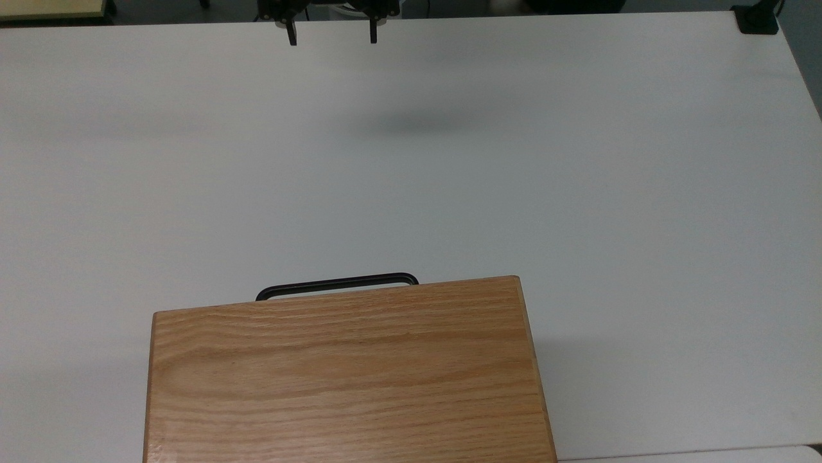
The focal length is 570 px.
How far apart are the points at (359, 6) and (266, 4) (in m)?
0.099
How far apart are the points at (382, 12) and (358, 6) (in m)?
0.035
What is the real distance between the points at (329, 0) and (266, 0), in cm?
6.6
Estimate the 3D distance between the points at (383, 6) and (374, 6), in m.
0.011
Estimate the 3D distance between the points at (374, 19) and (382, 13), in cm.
1.1
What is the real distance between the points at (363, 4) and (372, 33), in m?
0.052
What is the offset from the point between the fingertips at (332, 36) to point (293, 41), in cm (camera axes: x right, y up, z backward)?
-4.4, -0.9, 1.3
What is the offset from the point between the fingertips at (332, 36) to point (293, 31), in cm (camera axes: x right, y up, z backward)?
-4.2, -0.2, 2.5
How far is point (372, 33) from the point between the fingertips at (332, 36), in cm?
5.0
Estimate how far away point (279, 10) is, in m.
0.624
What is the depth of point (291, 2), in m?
0.609
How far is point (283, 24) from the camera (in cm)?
64.3
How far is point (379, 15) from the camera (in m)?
0.633
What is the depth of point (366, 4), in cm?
61.5
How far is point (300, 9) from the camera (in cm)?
61.0
